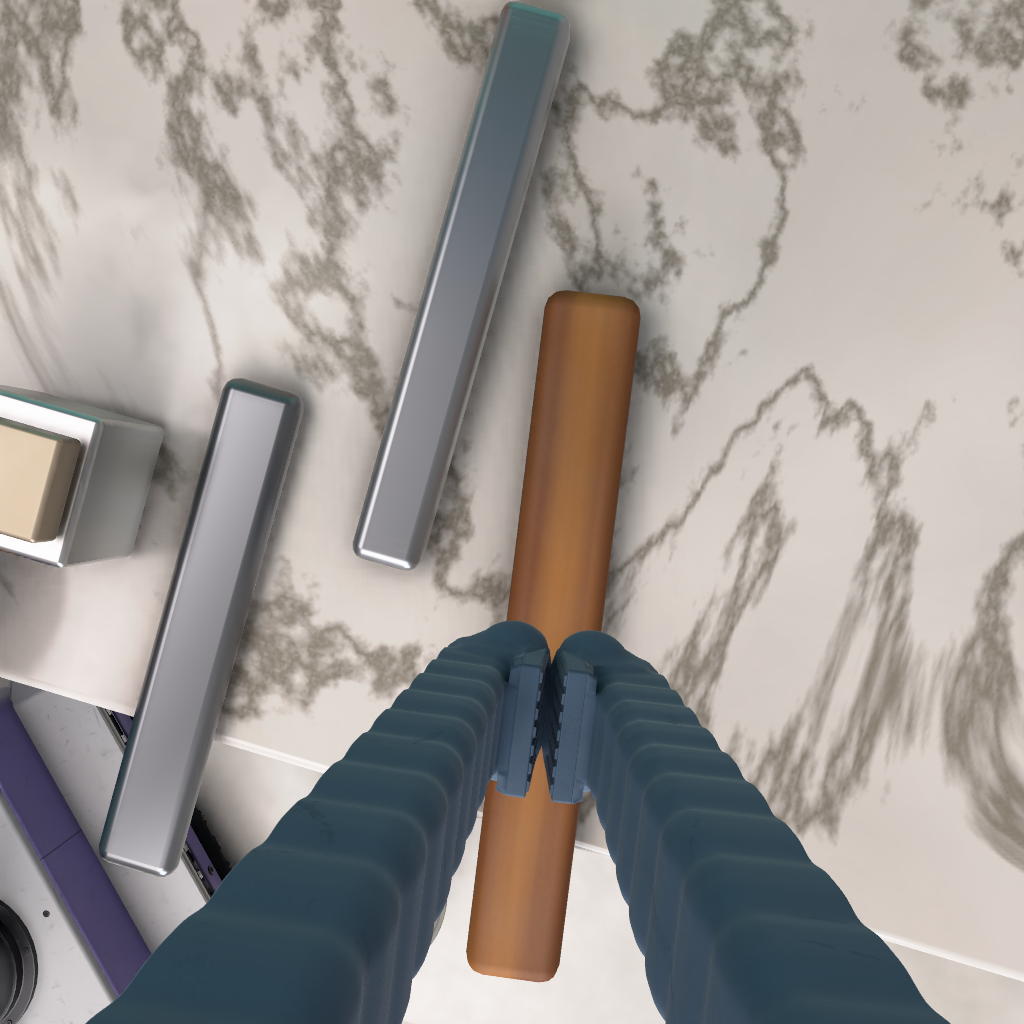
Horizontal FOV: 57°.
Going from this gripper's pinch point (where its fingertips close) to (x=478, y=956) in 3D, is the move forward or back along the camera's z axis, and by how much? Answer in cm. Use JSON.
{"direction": "forward", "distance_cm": 9.6}

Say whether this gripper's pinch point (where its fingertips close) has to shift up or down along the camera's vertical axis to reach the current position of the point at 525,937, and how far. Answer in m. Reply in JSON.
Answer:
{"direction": "down", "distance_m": 0.116}

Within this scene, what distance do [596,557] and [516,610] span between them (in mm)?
40

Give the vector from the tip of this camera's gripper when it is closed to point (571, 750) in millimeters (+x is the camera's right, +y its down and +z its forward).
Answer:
(6, 6, -34)

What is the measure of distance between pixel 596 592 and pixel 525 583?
1.16 inches

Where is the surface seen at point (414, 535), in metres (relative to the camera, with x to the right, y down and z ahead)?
(-0.041, 0.010, 0.392)

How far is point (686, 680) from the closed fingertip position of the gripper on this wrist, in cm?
13.1

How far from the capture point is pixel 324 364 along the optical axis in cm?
41.1

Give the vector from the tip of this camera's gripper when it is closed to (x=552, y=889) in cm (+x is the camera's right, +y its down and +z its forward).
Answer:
(0.6, 9.5, 9.4)

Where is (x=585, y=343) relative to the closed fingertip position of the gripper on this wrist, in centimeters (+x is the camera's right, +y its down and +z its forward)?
(1.9, -13.0, 8.6)

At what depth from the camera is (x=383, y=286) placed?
1.342ft

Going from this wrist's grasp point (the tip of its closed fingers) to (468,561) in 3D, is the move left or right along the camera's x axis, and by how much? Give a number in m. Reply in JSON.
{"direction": "left", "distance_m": 0.030}

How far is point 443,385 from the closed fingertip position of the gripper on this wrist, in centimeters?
15.2

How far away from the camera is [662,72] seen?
0.40 metres

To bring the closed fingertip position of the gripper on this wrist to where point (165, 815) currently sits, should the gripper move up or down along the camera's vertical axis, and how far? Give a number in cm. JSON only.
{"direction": "down", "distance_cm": 7.0}

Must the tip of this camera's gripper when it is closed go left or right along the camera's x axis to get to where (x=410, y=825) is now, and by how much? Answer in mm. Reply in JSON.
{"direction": "left", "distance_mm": 26}

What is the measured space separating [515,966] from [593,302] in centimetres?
27.6

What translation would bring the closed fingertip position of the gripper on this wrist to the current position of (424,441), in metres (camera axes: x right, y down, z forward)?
(-0.047, -0.090, 0.094)

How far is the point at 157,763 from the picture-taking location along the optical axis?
405 mm

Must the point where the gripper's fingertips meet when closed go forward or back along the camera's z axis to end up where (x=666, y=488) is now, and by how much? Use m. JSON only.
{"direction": "forward", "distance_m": 0.110}
